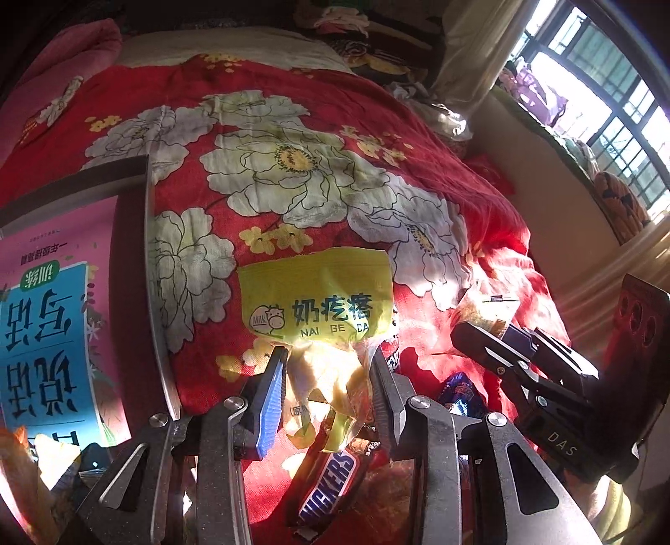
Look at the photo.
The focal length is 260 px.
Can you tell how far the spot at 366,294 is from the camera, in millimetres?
110

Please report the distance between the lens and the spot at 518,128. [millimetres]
973

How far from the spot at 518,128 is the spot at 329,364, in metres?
1.684

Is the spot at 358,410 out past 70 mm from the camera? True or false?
true

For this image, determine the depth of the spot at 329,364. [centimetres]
10.0

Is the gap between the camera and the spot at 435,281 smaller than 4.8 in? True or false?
false

